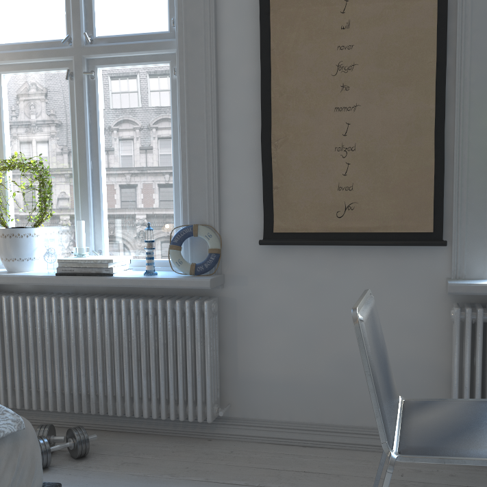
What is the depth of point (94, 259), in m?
2.79
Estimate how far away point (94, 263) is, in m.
2.79
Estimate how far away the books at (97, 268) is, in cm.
281.1
